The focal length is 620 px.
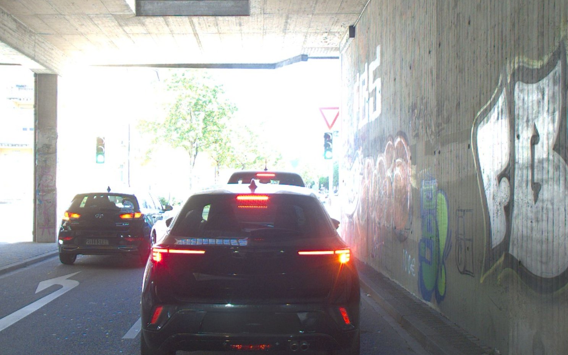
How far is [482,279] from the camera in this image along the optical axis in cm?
604

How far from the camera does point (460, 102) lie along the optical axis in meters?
6.75

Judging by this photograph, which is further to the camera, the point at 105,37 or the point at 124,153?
the point at 124,153

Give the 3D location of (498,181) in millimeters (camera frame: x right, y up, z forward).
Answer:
(1992, -36, 5734)

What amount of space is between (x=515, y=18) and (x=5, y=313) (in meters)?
6.32

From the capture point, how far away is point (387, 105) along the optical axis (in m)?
10.4

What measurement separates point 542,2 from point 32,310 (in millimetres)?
6450

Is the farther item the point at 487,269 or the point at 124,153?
the point at 124,153

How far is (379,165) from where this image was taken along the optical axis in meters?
11.0

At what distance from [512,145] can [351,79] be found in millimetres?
9202

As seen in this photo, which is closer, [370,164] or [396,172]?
[396,172]

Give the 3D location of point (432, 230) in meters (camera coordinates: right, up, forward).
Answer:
(1.85, -0.63, 7.69)

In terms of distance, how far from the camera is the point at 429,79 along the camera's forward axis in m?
7.89

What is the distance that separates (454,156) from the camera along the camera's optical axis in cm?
691

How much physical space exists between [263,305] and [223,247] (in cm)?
52

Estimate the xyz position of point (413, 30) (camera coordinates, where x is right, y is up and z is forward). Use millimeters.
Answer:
(1830, 1975, 8743)

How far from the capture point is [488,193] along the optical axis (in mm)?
5948

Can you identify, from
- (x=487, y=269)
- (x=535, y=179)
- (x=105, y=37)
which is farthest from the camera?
(x=105, y=37)

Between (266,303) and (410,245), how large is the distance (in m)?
4.79

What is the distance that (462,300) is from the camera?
6.62m

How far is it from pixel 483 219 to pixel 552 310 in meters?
1.54

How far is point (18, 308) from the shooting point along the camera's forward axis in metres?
7.62

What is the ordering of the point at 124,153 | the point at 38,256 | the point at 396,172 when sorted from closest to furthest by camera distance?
the point at 396,172 < the point at 38,256 < the point at 124,153
